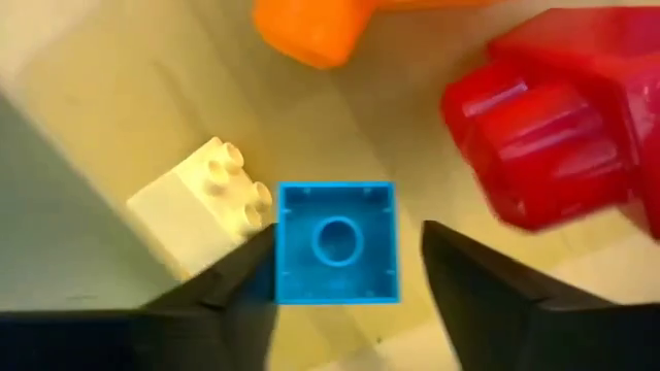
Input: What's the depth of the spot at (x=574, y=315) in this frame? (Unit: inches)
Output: 2
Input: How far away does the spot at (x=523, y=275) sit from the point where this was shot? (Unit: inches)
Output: 3
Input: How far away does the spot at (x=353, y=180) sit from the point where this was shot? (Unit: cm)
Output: 12
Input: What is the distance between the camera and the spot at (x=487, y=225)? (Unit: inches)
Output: 5
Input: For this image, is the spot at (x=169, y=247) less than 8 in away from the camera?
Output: yes
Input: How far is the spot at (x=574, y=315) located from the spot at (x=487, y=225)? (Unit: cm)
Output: 8
